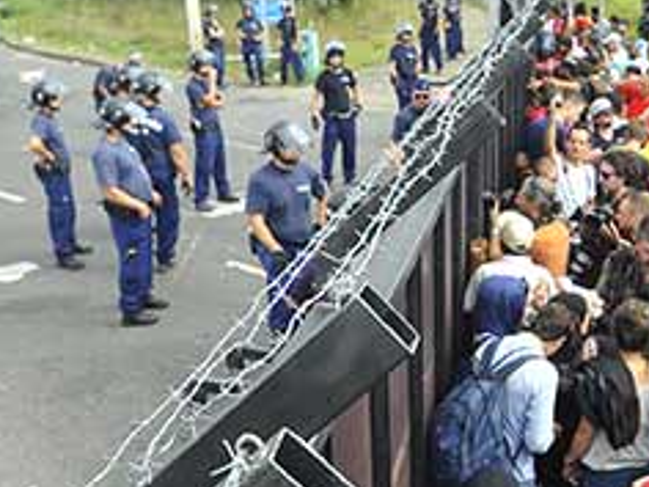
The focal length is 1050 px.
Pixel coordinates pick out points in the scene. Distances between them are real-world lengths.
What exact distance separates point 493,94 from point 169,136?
416cm

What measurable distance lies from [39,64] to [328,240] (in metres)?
24.0

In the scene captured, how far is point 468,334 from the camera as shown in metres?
5.99

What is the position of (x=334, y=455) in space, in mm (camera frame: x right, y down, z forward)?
(27, 517, 2563)

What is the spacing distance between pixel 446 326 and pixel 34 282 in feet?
19.7

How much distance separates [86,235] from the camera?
11621mm

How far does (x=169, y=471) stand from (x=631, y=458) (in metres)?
2.65

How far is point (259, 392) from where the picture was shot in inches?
91.8

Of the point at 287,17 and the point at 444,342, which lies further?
the point at 287,17

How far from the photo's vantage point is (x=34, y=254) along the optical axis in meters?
11.1

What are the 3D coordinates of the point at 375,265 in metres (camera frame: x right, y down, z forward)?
(0.18, 0.07, 3.51)

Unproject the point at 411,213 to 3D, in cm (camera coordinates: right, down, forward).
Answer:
(35, -12, 422)

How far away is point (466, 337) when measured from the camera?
5.94 metres

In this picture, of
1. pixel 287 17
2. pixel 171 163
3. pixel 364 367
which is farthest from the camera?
pixel 287 17

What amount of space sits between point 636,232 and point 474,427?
2326mm

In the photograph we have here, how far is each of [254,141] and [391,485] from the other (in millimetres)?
13699

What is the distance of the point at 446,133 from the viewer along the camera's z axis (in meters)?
5.15

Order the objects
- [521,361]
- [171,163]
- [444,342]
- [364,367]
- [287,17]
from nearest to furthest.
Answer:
[364,367], [521,361], [444,342], [171,163], [287,17]

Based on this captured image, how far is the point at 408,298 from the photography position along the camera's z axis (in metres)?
3.78

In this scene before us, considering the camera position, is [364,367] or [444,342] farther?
[444,342]

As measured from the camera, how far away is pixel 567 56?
1180 centimetres

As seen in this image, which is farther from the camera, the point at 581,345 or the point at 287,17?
the point at 287,17

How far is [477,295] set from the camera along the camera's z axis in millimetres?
5185
